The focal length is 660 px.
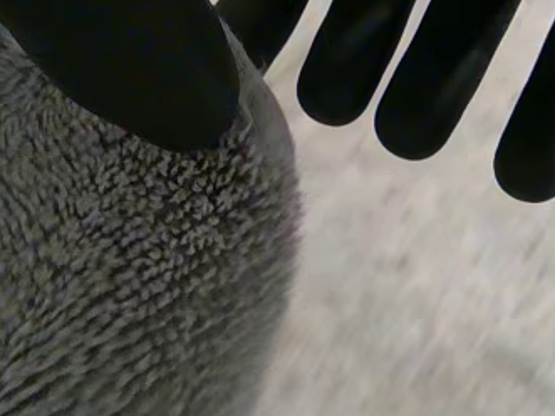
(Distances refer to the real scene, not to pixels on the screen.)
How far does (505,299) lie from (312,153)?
188mm

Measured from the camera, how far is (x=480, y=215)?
1.693 feet

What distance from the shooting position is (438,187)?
1.715 feet

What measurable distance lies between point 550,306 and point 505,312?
0.119 ft

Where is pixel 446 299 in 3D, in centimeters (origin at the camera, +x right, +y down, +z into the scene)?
(12.9, 6.9, 49.6)

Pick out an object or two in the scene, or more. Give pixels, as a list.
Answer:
- towel (0,338)

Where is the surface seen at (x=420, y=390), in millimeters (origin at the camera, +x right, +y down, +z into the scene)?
(103, 131, 477)

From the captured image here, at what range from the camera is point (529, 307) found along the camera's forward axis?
0.494 meters

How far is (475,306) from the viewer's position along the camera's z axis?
1.621 ft

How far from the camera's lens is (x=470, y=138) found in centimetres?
53.6

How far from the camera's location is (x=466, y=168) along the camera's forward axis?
52.6 cm

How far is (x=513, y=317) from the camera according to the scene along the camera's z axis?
0.491 meters

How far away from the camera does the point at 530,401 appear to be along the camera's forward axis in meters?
0.473
